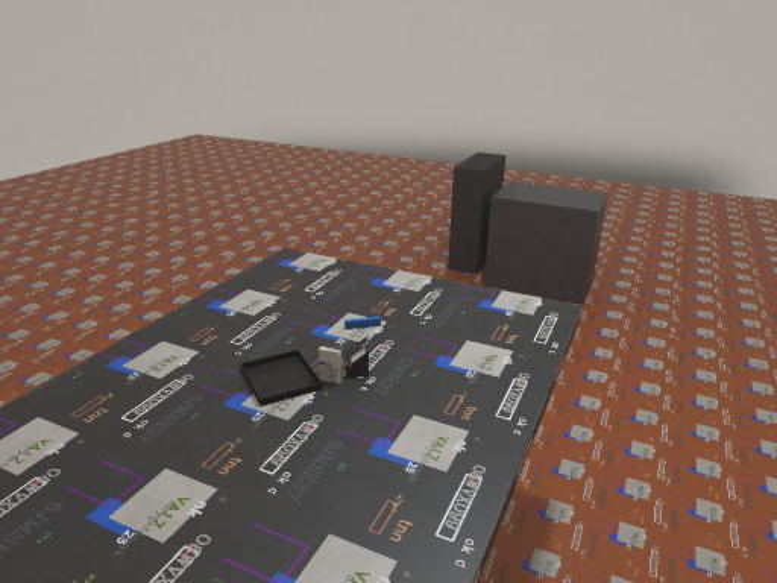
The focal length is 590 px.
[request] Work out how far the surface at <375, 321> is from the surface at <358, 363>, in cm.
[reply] 20.6
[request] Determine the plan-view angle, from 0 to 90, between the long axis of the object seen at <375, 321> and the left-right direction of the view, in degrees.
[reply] 13
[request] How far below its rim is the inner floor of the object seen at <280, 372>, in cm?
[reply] 1.4
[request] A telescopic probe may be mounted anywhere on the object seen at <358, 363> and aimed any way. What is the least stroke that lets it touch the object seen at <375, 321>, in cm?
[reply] 13.1
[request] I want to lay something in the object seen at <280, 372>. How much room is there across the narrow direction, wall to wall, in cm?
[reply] 11.5
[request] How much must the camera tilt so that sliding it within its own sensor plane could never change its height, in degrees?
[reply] 65
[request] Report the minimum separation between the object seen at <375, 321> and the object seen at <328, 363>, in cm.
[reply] 19.4
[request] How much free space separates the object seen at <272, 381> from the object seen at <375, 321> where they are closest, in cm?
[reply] 14.3
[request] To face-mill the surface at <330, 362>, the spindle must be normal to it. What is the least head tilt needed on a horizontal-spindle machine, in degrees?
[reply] 0
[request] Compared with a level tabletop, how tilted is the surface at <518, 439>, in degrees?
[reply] 1
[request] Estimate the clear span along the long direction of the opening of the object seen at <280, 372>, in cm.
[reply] 13.0
